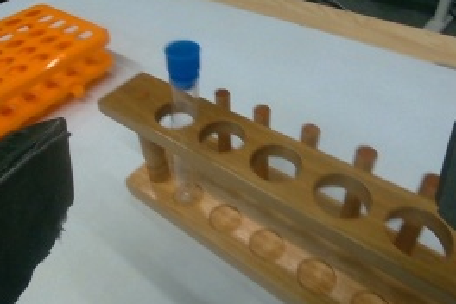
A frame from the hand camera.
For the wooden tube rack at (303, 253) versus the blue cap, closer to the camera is the blue cap.
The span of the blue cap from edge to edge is 1.4 centimeters.
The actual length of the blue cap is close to 2.2 centimeters.
